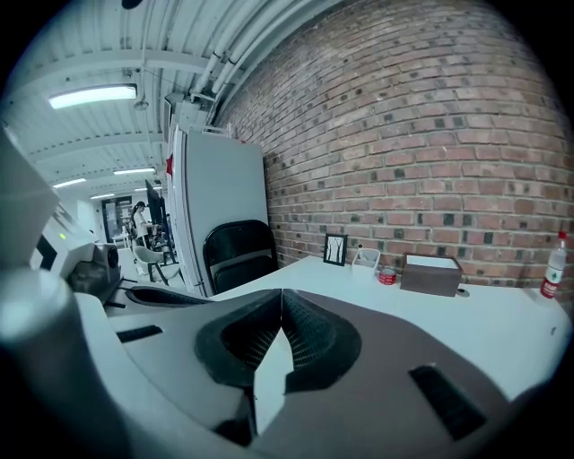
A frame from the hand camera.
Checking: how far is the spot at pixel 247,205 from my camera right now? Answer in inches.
About 32.1 in
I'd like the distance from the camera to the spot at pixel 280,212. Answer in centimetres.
About 93.5 cm
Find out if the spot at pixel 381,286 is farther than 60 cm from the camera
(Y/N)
N
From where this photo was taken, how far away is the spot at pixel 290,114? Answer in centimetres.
About 72.7 cm
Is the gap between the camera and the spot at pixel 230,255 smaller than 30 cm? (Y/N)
N
